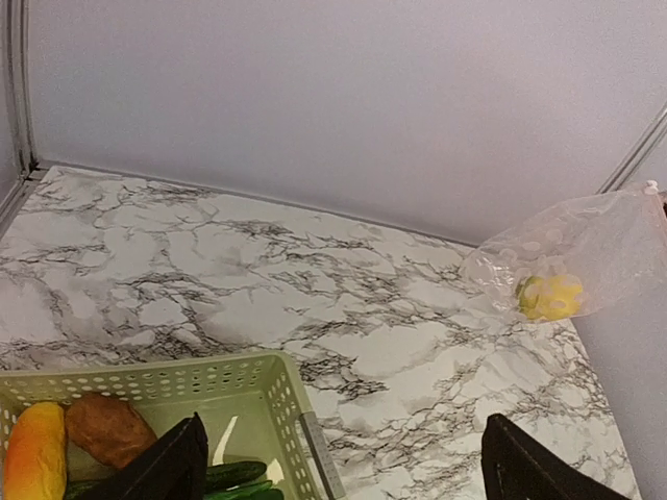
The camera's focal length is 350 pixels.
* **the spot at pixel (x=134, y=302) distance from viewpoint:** 36.9 cm
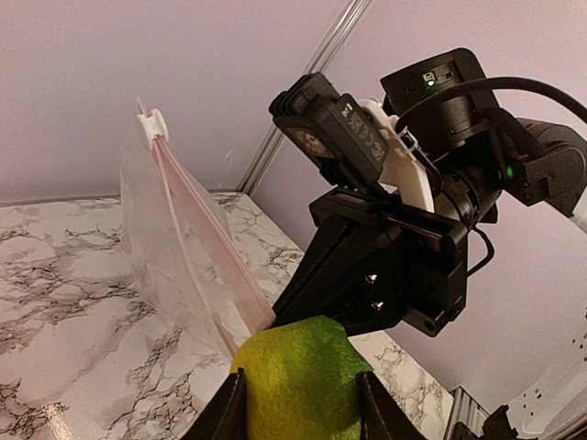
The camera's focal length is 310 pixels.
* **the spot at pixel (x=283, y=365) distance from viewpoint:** 8.8 cm
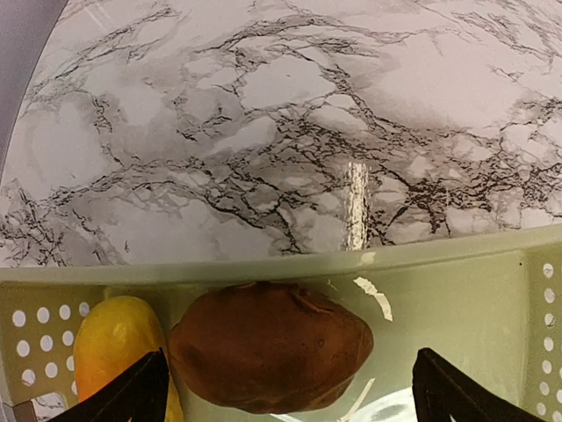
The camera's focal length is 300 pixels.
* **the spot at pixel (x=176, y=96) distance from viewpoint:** 18.0 cm
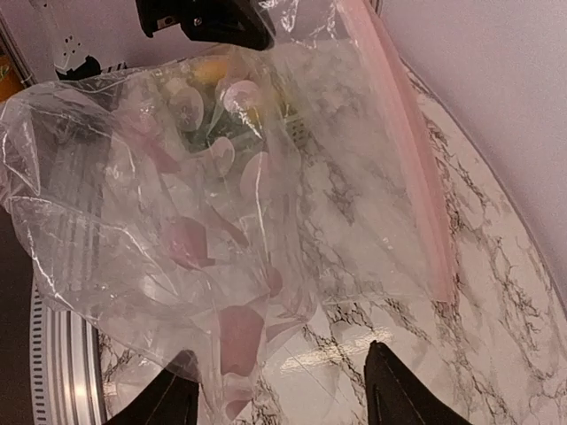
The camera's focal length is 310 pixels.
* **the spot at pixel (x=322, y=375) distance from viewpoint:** 32.5 cm
